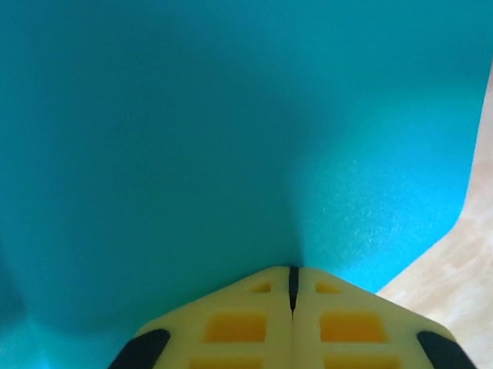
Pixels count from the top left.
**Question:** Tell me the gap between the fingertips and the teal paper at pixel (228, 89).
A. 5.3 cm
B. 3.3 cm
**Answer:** A.

